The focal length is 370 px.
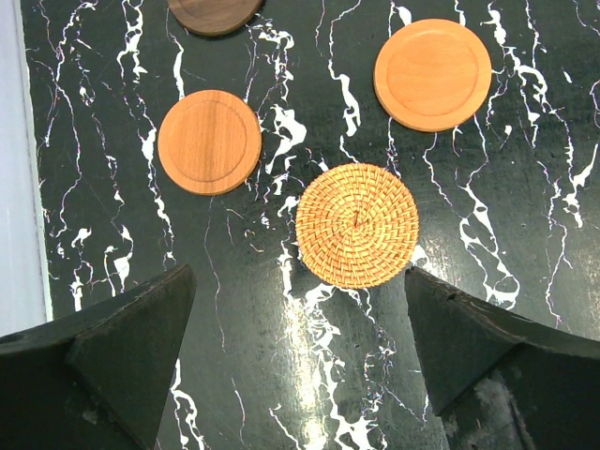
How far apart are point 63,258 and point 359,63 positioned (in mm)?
310

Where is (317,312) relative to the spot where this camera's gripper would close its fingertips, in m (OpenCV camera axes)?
(0.015, 0.049, 0.147)

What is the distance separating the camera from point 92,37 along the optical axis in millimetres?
333

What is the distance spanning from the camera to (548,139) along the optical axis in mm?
280

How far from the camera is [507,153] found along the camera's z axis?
0.929ft

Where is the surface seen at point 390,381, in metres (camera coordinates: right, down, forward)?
(0.070, 0.120, 0.287)

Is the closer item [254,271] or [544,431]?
[544,431]

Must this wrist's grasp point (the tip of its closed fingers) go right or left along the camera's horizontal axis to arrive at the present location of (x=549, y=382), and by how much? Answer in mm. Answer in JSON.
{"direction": "right", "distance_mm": 44}

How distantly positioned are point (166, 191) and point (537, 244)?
304 mm

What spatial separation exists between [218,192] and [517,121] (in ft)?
0.805

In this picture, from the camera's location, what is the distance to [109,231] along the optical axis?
32.1cm

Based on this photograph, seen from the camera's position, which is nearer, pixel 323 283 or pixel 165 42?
pixel 323 283

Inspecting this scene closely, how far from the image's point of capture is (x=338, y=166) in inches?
11.59

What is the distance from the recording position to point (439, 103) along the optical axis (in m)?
0.286

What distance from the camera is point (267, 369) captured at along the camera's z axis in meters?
0.299

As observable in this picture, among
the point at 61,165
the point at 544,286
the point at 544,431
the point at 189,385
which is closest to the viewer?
the point at 544,431

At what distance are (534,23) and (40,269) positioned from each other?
466 millimetres

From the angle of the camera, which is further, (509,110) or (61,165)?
(61,165)

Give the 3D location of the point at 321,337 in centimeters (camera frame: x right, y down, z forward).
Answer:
(1.6, 8.8, 29.5)

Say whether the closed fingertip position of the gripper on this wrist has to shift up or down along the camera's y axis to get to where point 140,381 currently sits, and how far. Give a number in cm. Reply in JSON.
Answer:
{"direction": "down", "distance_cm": 2.4}

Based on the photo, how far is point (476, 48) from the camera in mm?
283

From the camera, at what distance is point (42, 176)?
0.332 m

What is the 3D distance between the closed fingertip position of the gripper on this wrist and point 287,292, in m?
0.154

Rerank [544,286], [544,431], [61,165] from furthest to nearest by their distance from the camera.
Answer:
[61,165], [544,286], [544,431]

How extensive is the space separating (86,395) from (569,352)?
95 millimetres

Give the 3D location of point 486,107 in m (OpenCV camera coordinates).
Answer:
(0.146, -0.096, 0.287)

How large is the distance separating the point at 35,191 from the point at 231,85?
8.08 inches
